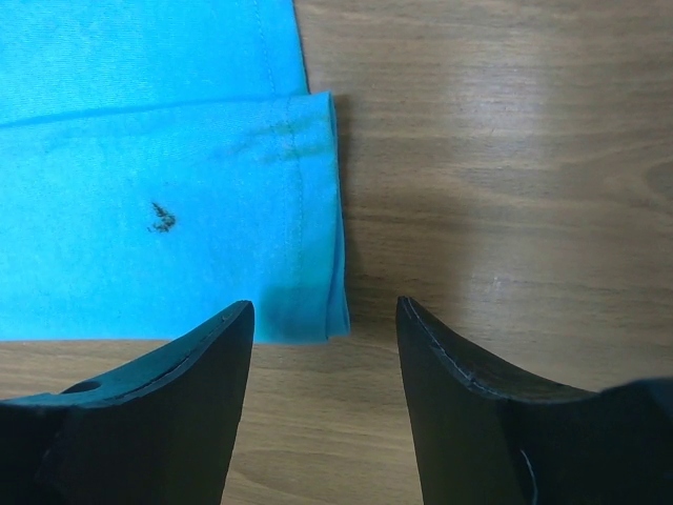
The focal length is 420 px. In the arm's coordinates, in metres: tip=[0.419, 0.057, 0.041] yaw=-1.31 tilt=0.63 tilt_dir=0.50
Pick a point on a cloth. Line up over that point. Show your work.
Cloth: pixel (169, 167)
Where the gripper would land: (328, 300)
Error right in the image: about -0.057 m
Error up in the image: about 0.049 m
Image right, in the arm's axes = (cos(yaw), sin(yaw)) = (cos(-1.31), sin(-1.31)) = (0.258, -0.966)
Image up, in the arm's axes = (-sin(yaw), cos(yaw)) = (0.966, 0.258)
Move = error right * image right + error up * image up = -0.057 * (0.258, -0.966) + 0.049 * (0.966, 0.258) = (0.033, 0.068) m
New position = tip + move = (0.419, 0.057) + (0.033, 0.068) = (0.452, 0.125) m
Distance to move = sqrt(0.033^2 + 0.068^2) = 0.076 m
Lined up before moving (within 0.02 m)? 0.076 >= 0.02, so no
